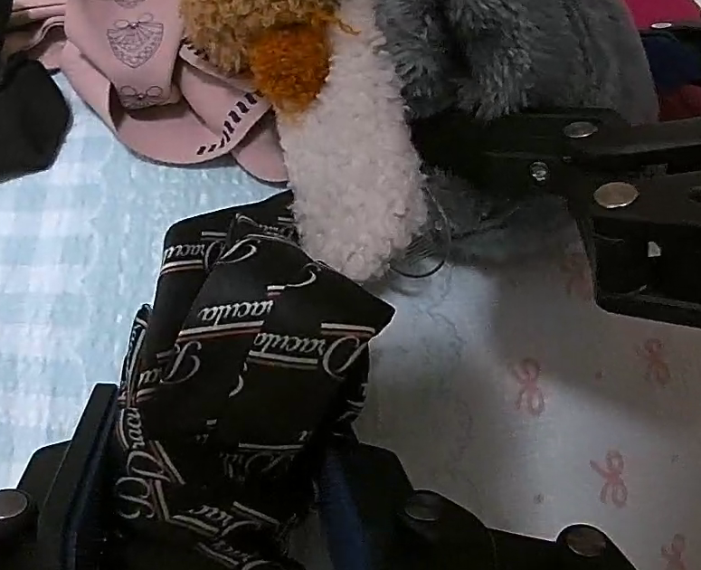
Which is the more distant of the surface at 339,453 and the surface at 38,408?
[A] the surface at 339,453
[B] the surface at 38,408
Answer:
[B] the surface at 38,408
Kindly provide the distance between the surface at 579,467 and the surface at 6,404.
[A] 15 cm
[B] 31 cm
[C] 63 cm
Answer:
[A] 15 cm
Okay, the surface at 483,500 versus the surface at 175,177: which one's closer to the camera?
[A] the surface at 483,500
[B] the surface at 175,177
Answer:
[A] the surface at 483,500
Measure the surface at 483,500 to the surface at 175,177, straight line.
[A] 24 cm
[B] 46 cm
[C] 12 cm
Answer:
[C] 12 cm
